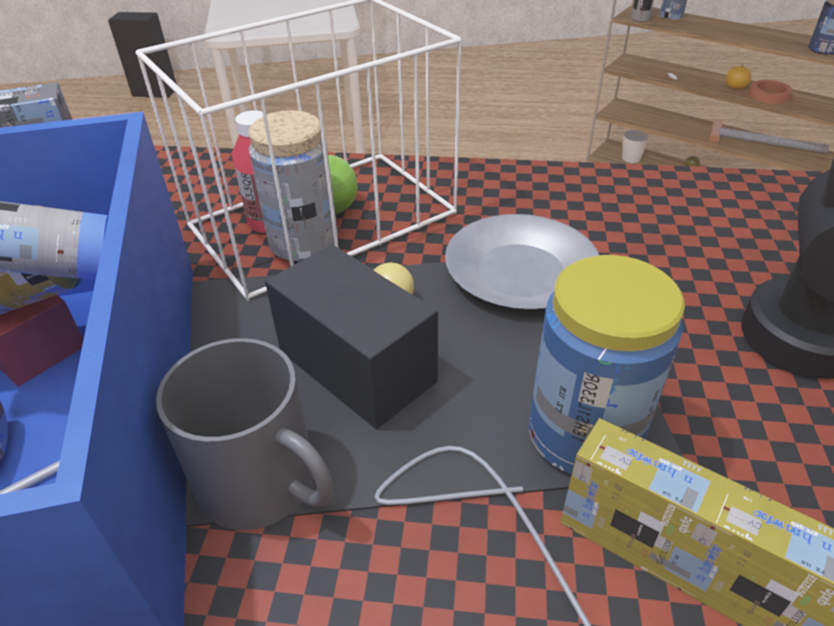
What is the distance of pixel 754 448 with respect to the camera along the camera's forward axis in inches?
19.48

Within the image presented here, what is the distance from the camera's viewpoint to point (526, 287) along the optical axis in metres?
0.628

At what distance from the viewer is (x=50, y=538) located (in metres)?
0.289

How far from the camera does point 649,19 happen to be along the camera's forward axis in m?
1.900

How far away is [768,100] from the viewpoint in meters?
1.816

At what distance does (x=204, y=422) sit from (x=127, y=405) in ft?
0.358

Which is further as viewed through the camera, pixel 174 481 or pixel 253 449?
pixel 174 481

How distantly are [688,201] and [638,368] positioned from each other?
0.423 m

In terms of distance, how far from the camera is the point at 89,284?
2.086ft

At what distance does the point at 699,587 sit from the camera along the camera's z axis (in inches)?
15.84

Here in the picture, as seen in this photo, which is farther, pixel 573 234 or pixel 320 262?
pixel 573 234

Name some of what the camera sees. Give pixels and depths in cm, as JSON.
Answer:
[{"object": "plate", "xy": [515, 257], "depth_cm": 66.3}, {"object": "box", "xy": [355, 332], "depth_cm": 47.6}]

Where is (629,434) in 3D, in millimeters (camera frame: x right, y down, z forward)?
(131, 75, 408)

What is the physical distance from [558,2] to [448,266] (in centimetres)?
272.3

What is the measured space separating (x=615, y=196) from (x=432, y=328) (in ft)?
1.193

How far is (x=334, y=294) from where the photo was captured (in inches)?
20.00

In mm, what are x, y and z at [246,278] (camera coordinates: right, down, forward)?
(-169, -34, 652)

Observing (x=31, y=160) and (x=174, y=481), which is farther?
(x=31, y=160)
